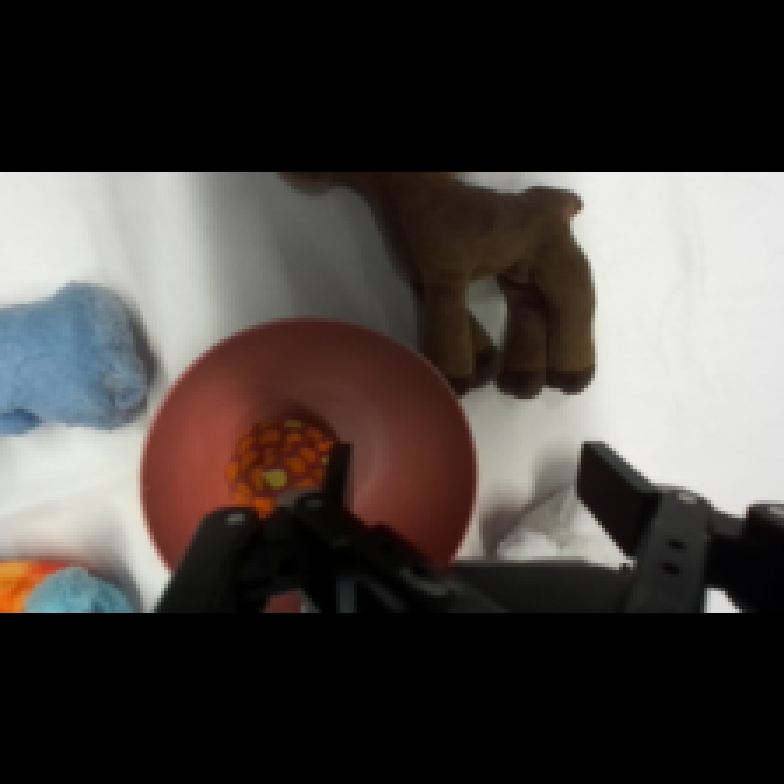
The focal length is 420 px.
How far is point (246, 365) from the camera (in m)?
0.24
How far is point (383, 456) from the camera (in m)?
0.28
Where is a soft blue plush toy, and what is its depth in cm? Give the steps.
Location: (71, 358)
Endpoints: (73, 285), (73, 425)
Apparent size = 425 - 285 = 140 px
Physical size ≈ 7.4 cm
Depth = focal length · physical size / apparent size = 420 · 7.4 / 140 = 22.2 cm
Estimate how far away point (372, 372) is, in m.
0.26
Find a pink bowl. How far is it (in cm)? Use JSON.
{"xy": [414, 456], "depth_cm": 27.6}
